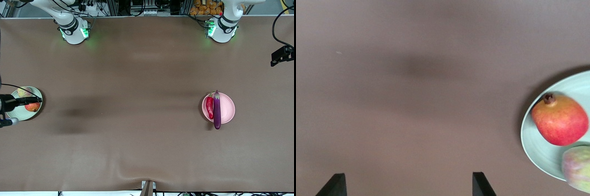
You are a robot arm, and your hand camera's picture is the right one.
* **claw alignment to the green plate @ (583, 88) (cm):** 27 to the right, then 5 up
